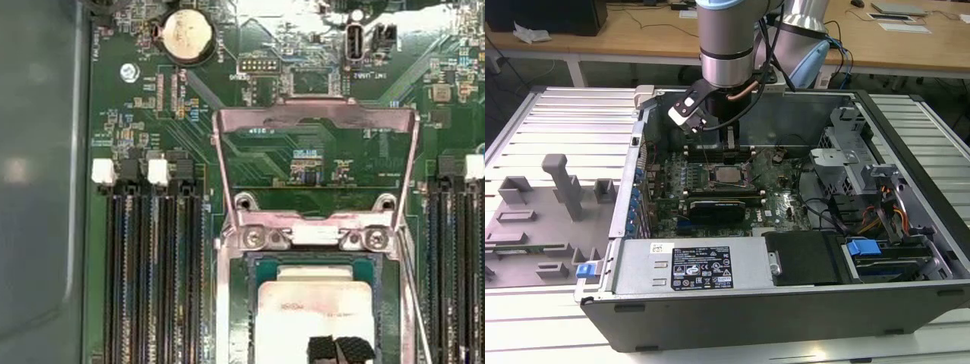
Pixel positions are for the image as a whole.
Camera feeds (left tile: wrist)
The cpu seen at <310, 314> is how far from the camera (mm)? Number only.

199

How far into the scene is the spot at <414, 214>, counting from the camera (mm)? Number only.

202

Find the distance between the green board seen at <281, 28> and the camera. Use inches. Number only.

8.3

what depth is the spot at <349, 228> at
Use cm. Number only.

20.2

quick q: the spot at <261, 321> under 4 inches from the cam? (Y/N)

N

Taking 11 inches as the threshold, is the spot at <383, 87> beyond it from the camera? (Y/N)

N

